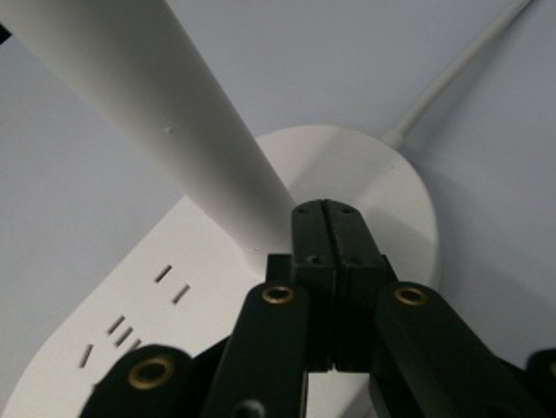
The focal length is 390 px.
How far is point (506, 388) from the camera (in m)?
0.048
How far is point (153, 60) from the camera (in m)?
0.065
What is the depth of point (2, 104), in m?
0.337
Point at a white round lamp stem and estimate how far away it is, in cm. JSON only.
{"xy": [103, 33], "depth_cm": 5.8}
